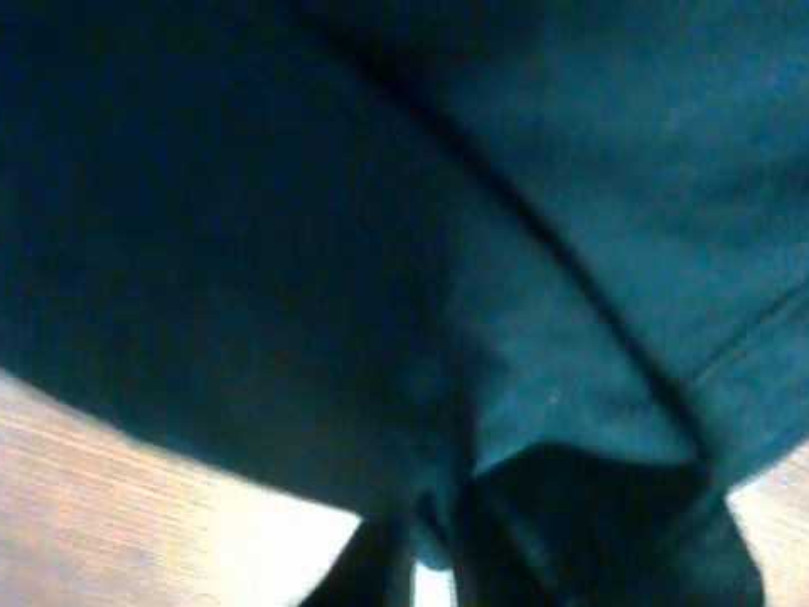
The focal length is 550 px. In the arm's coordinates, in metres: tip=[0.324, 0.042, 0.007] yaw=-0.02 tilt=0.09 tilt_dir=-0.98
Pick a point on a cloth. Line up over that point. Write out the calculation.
Cloth: pixel (476, 262)
Going straight down, the gripper lands at: (426, 429)
Error right in the image ≈ 0.008 m
Error up in the image ≈ 0.036 m
Image right, in the arm's axes = (cos(yaw), sin(yaw)) = (cos(-0.02), sin(-0.02)) = (1.000, -0.020)
Image up, in the arm's axes = (-sin(yaw), cos(yaw)) = (0.020, 1.000)
Move = error right × image right + error up × image up = 0.008 × (1.000, -0.020) + 0.036 × (0.020, 1.000) = (0.009, 0.036) m
Target = tip + move = (0.324, 0.042) + (0.009, 0.036) = (0.333, 0.078) m
Length of the move = √(0.009² + 0.036²) = 0.037 m
Lined up already (within 0.02 m)? 0.037 ≥ 0.02, so no
